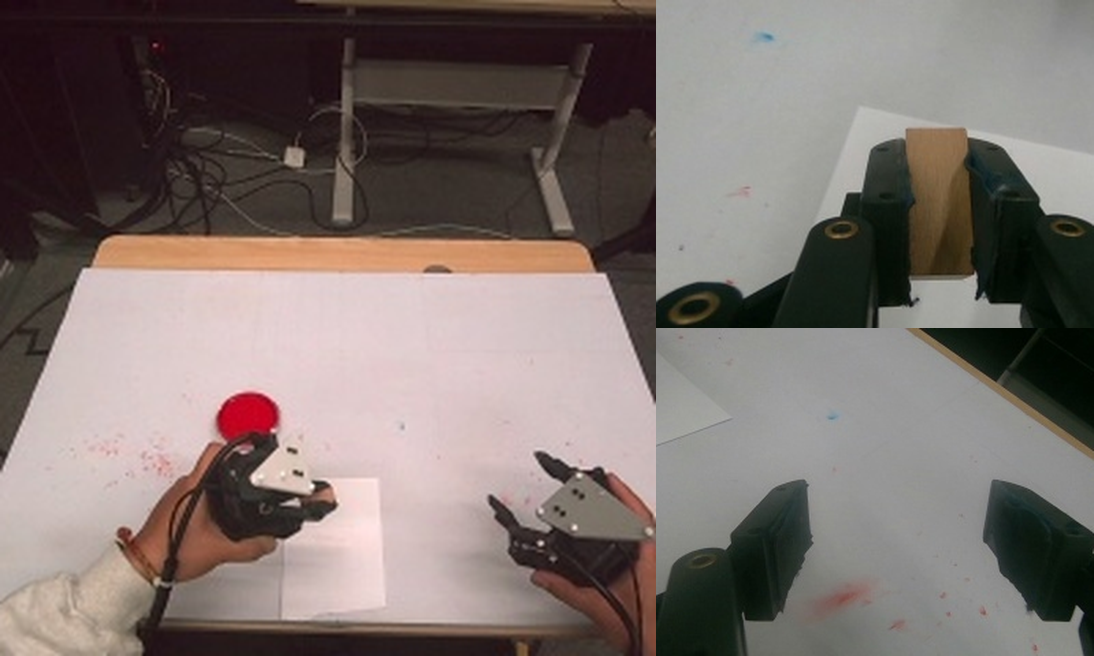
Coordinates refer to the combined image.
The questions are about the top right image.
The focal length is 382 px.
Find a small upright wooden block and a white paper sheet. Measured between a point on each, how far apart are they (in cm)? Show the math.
Small upright wooden block: at (938, 205), depth ≈ 10.2 cm
White paper sheet: at (1072, 205), depth ≈ 16.9 cm
Difference in the image plane ≈ 6.4 cm
Depth difference = 16.9 - 10.2 = 6.7 cm
Total distance = sqrt(difference in the image plane^2 + depth difference^2) = sqrt(6.4^2 + 6.7^2) = 9.3 cm
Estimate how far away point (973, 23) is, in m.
0.209
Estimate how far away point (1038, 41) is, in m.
0.202
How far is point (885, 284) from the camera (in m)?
0.086
